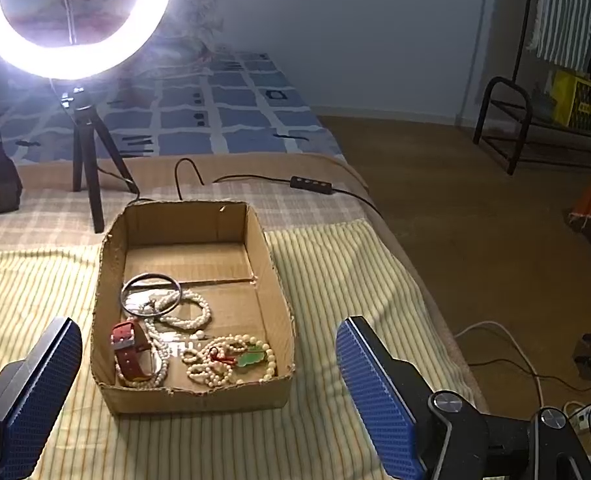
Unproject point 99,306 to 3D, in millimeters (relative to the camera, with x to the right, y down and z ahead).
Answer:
(-183, 66, 344)

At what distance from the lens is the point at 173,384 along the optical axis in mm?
346

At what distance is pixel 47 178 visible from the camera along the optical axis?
603mm

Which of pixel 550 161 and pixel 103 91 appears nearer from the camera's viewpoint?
pixel 103 91

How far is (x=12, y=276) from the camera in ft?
1.356

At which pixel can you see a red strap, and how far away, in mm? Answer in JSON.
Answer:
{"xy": [131, 350], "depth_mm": 307}

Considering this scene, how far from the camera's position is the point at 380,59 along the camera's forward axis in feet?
5.926

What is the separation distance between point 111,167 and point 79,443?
51.0 cm

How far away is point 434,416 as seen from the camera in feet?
0.257

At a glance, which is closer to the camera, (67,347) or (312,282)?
(67,347)

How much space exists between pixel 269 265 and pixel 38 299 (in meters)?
0.275

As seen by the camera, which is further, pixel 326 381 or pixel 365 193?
pixel 365 193

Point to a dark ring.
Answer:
[150, 294]

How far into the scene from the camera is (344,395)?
375 mm

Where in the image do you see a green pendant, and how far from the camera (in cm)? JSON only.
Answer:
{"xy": [255, 355], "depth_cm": 38.3}

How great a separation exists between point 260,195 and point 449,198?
1015 mm

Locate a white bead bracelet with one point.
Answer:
[191, 313]

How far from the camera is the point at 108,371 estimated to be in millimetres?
323

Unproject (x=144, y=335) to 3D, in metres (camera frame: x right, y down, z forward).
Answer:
(-0.139, 0.092, 0.352)

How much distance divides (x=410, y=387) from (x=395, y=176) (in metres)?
1.494

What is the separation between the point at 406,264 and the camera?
571 mm
